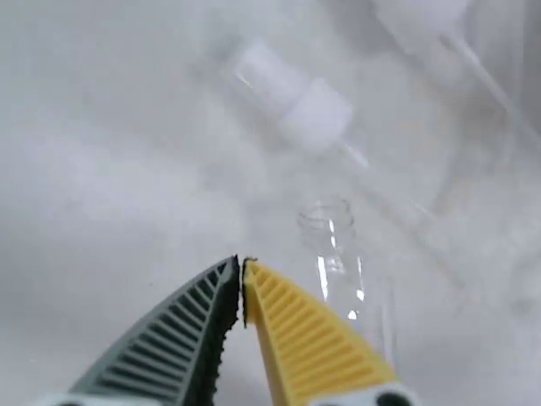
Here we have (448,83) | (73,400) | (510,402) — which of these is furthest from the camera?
(510,402)

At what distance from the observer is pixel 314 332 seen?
103mm

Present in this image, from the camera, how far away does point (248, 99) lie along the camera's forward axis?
0.528 feet

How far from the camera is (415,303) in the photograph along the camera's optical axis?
186 millimetres

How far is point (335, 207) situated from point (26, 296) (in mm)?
157

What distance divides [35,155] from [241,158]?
0.088 meters

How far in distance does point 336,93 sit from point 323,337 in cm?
9.6

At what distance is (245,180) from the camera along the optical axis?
0.564 feet

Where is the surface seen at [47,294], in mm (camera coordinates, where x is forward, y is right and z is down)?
(198, -110, 45)

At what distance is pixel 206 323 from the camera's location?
100mm

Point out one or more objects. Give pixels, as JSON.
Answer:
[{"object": "clear open-necked bottle", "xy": [340, 250]}]

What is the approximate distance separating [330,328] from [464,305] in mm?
112

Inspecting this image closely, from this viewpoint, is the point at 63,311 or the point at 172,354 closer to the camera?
the point at 172,354

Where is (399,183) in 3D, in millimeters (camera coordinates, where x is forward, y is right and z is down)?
(164, 53, -8)

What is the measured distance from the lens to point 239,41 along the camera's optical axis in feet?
0.503

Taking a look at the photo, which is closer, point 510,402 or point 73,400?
point 73,400

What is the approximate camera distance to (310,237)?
17.9cm

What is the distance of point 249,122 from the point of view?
0.537ft
